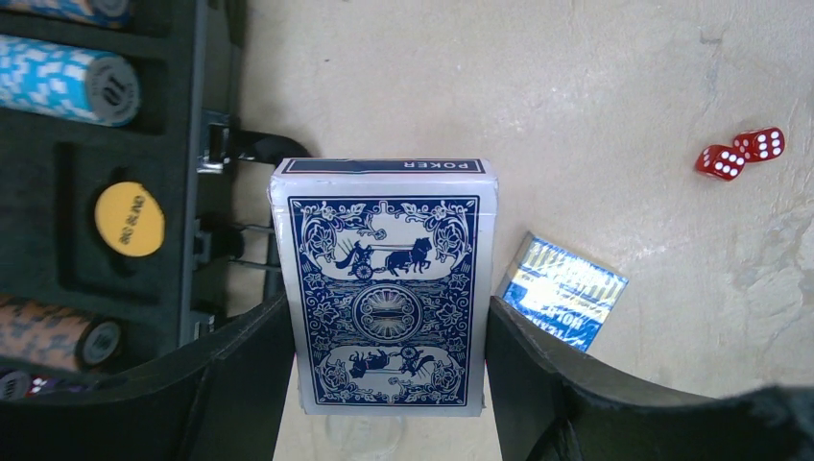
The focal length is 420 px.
- How wide must the gripper open to fit around the blue-backed card deck at (385, 221)?
- approx. 6.4cm
- Tell me which of the blue-backed card deck at (385, 221) and the yellow dealer button is more distant from the lens.
- the yellow dealer button
